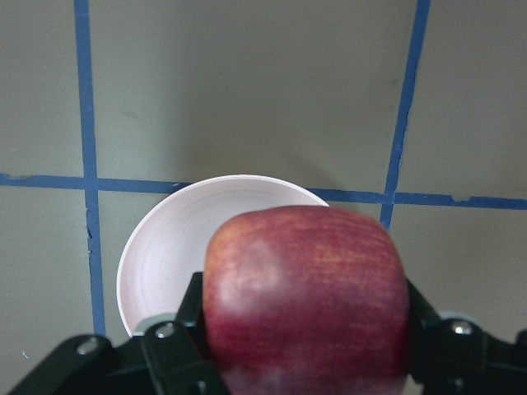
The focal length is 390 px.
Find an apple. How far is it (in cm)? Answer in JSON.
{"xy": [306, 292], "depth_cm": 11.5}
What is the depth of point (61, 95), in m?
0.276
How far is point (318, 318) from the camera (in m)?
0.114
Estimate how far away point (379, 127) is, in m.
0.298
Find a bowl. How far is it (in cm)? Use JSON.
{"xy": [165, 248], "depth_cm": 30.8}
